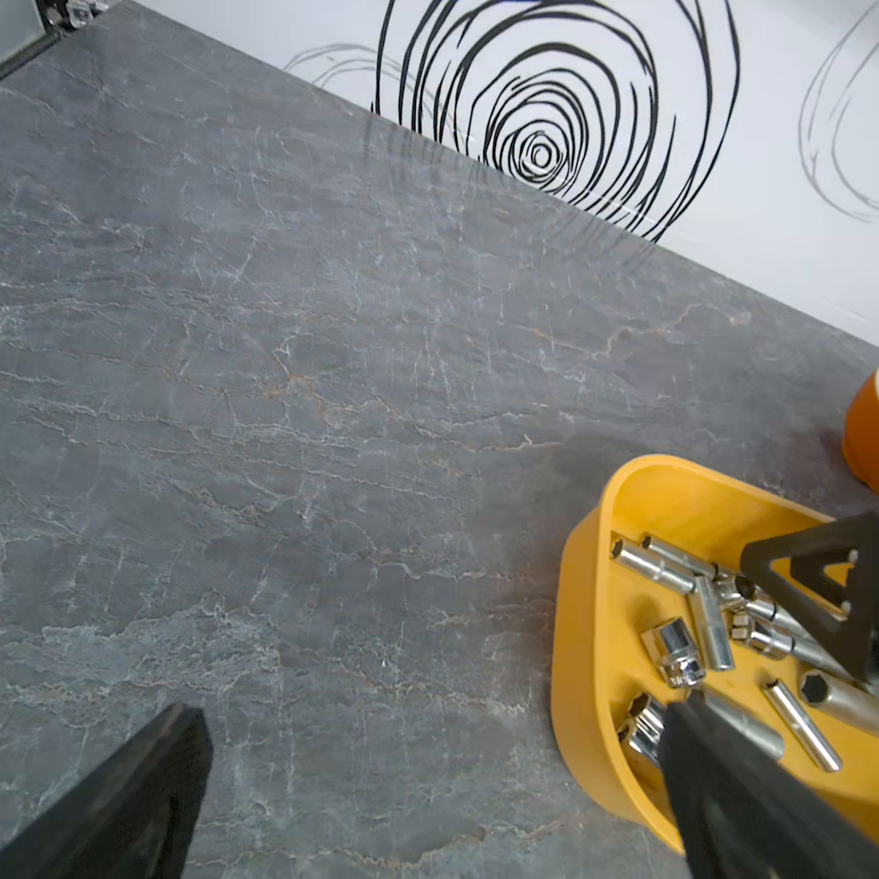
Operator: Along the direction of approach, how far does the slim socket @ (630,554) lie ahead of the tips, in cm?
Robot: Roughly 17 centimetres ahead of the tips.
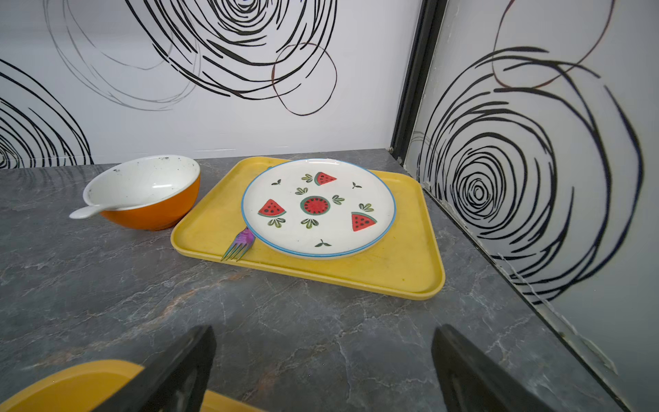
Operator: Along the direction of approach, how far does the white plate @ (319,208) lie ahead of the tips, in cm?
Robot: Roughly 22 centimetres ahead of the tips.
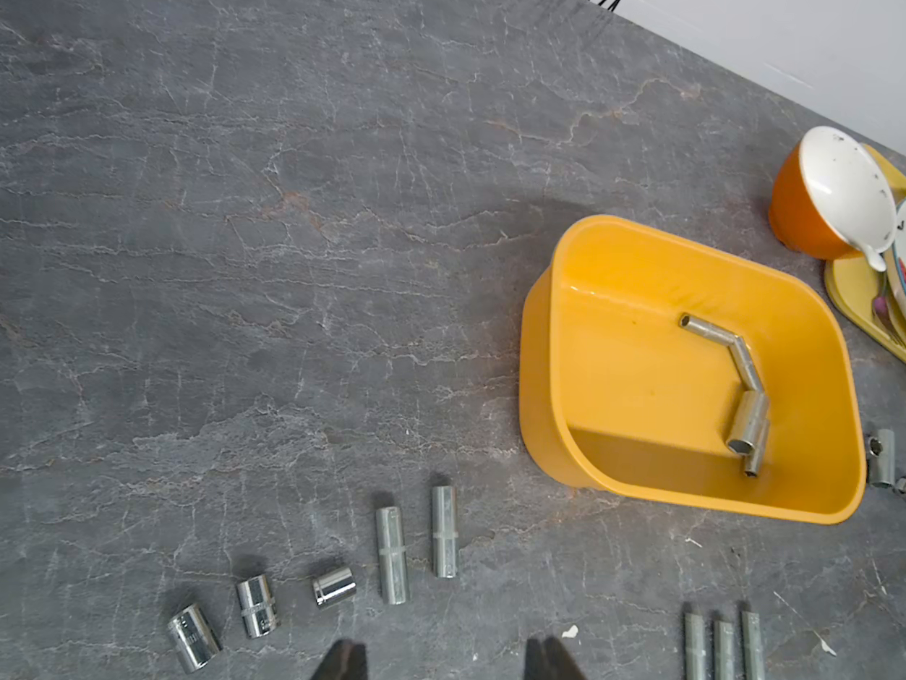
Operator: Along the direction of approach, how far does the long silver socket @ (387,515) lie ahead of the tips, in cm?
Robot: Roughly 15 centimetres ahead of the tips.
